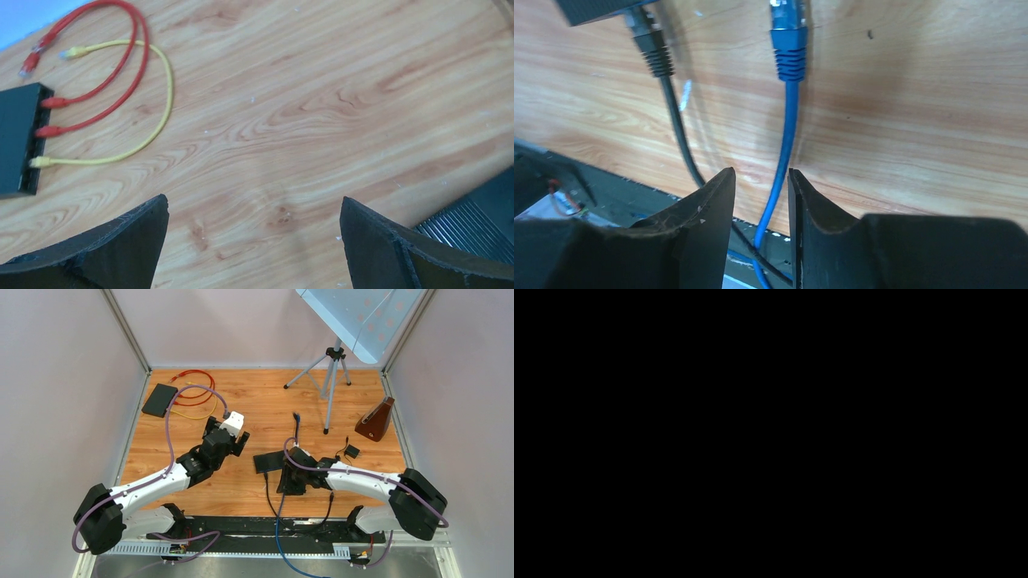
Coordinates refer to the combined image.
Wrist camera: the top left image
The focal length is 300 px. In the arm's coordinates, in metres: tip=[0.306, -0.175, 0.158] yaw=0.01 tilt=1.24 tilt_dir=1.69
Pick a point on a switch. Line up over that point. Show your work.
Switch: at (497, 214)
Spot straight below the gripper: (300, 236)
Gap right in the picture ≈ 0.151 m
Gap up in the picture ≈ 0.008 m
Picture right, in the arm's axes = (cos(yaw), sin(yaw)) = (cos(0.01), sin(0.01)) = (1.000, 0.010)
Picture up, in the arm's axes = (-sin(yaw), cos(yaw)) = (-0.010, 1.000)
Move = gap right × picture right + gap up × picture up = 0.151 × (1.000, 0.010) + 0.008 × (-0.010, 1.000) = (0.151, 0.010) m
New position = tip + move = (0.306, -0.175) + (0.151, 0.010) = (0.457, -0.165) m
Length of the move = √(0.151² + 0.010²) = 0.151 m
Already lined up (within 0.02 m)? 0.151 ≥ 0.02, so no
